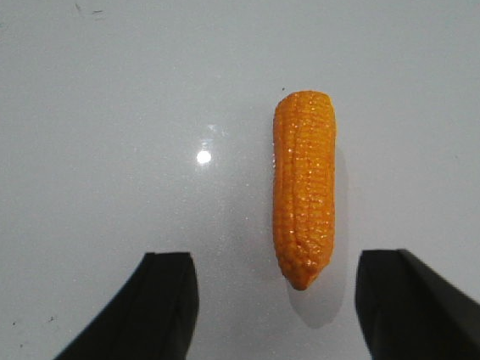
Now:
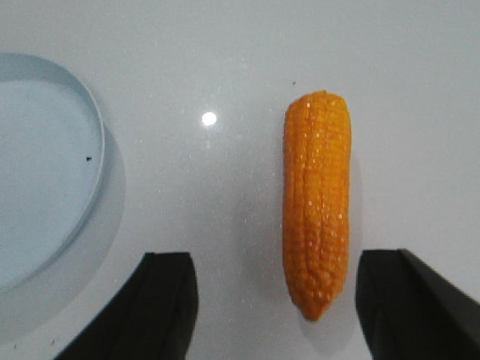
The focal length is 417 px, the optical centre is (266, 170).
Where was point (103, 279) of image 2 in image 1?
[102, 261]
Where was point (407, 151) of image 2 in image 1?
[386, 146]
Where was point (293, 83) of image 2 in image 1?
[282, 88]
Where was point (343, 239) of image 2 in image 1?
[328, 214]
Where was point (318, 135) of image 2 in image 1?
[304, 124]
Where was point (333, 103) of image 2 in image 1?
[318, 98]
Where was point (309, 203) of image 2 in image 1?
[297, 182]
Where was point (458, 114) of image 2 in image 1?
[431, 114]
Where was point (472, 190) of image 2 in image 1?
[446, 180]
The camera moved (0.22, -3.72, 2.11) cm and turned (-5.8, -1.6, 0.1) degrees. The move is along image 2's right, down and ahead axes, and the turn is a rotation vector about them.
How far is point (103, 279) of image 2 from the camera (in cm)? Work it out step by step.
In image 1: (102, 261)
Lens distortion: small
With the camera's turn undone = (102, 261) rotated by (5.8, 1.6, -0.1) degrees = (118, 217)
Parallax in y = 217 - 279 = -62 px
Pixels from centre = 217 - 170 = 47 px
Depth = (focal length · move down - pixels from centre · move ahead) / parallax = (417 · (-3.72) - 47 · 2.11) / (-62) = (-1551.24 - 99.17) / (-62) = -1650.41 / (-62) = 26.6 cm
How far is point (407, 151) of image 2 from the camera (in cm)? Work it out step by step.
In image 1: (386, 146)
Lens distortion: small
With the camera's turn undone = (386, 146) rotated by (5.8, 1.6, -0.1) degrees = (400, 103)
Parallax in y = 103 - 151 = -48 px
Pixels from centre = 103 - 170 = -67 px
Depth = (focal length · move down - pixels from centre · move ahead) / parallax = (417 · (-3.72) - (-67) · 2.11) / (-48) = (-1551.24 - (-141.37)) / (-48) = -1409.87 / (-48) = 29.4 cm
